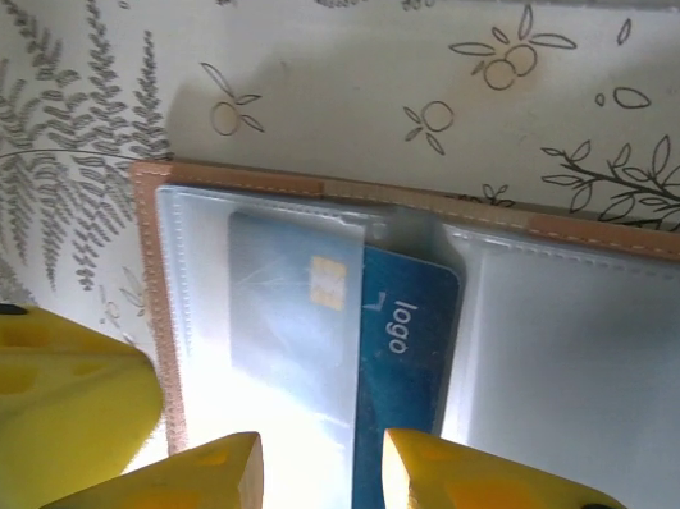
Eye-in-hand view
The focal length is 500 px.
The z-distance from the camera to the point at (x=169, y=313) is 6 in.
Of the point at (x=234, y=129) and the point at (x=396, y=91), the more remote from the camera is the point at (x=234, y=129).
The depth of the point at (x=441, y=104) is 4 in.
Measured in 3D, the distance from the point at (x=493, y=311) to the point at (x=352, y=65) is 2 in.
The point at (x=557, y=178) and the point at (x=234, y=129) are 3 in apart.
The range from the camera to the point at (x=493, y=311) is 4 in.
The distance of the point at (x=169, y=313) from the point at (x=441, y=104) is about 4 in.
